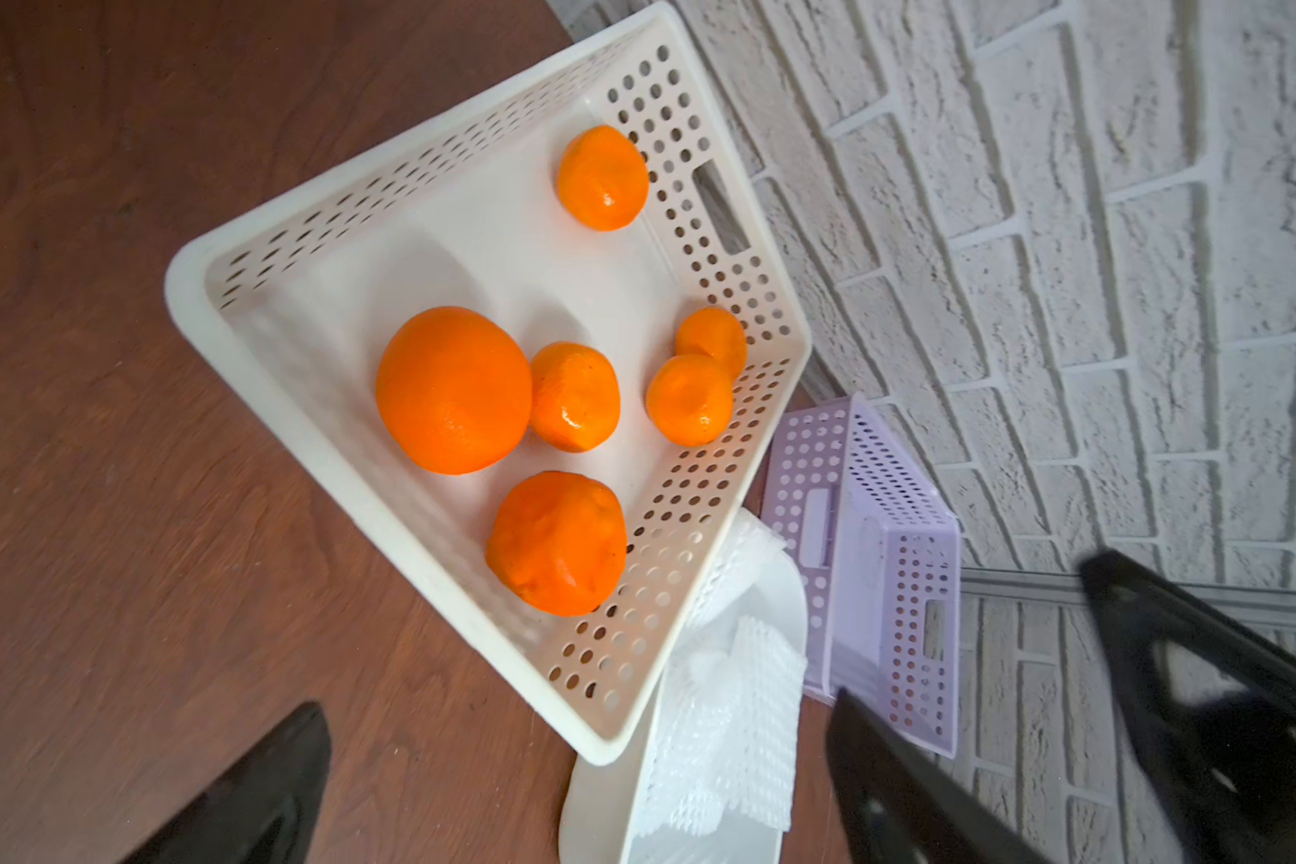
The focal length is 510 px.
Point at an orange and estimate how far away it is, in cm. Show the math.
Location: (454, 376)
Edges: (400, 329), (508, 452)
Span in the image = √((508 - 400)² + (452 - 329)²) = 164 px
Actual span ≈ 7.3 cm
Depth = focal length · actual span / span in the image = 510 · 7.3 / 164 = 22.7 cm
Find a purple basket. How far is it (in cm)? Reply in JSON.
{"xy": [866, 523], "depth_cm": 64.3}
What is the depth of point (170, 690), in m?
0.201
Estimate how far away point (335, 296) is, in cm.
25.1
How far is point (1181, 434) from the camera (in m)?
0.473
